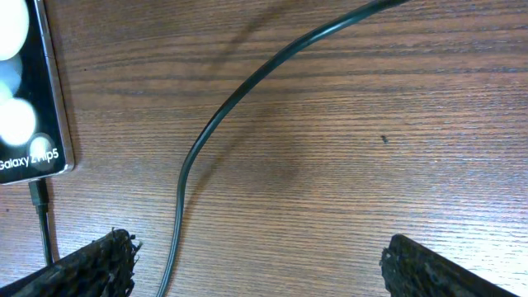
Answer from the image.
Give me the fingertip distance to the phone.
=> 0.196 m
